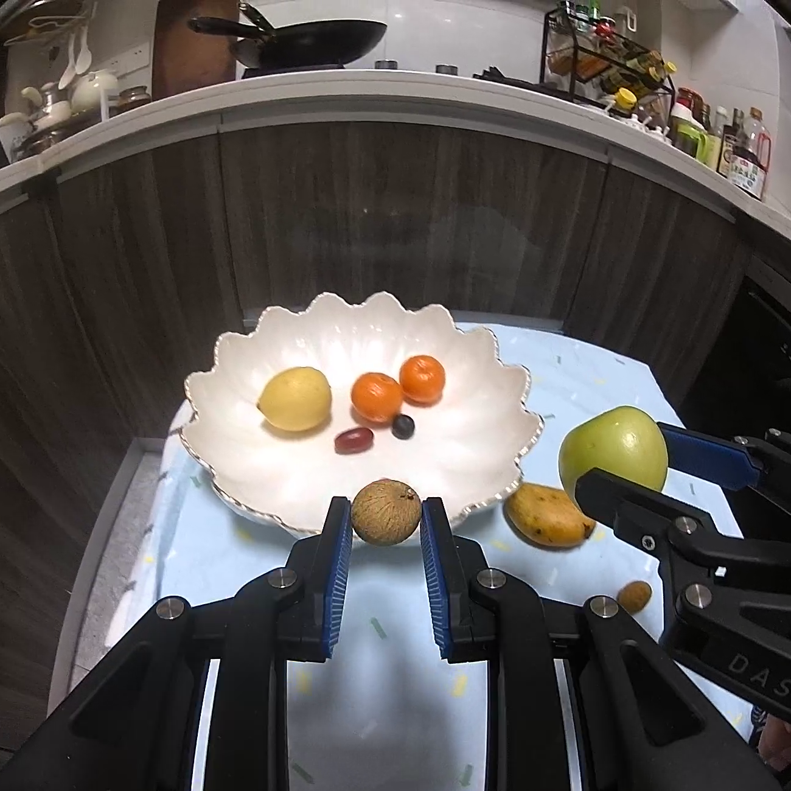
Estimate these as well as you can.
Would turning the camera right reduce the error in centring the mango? yes
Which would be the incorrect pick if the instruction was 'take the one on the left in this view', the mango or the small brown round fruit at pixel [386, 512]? the mango
